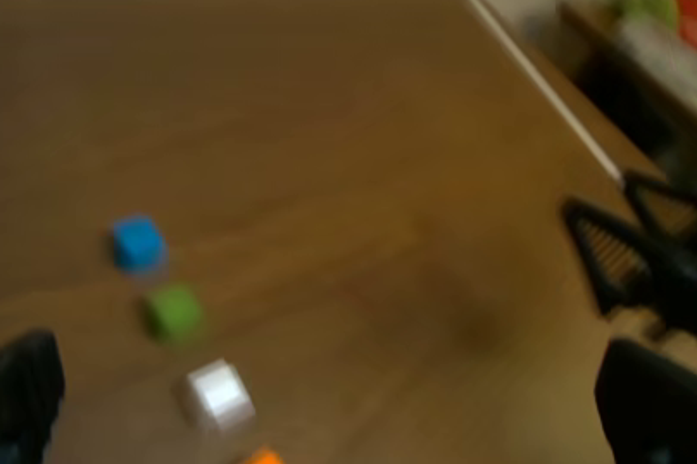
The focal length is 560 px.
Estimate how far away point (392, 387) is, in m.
0.43
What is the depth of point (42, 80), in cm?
53.7
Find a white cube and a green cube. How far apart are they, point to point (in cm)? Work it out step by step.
White cube: at (221, 407), depth ~ 36.9 cm
Green cube: at (175, 314), depth ~ 40.2 cm
Offset across the image ~ 6.6 cm
Depth offset = 40.2 - 36.9 = 3.3 cm
Total distance = sqrt(offset across the image**2 + depth offset**2) = sqrt(6.6**2 + 3.3**2) = 7.4 cm
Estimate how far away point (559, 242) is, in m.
0.65
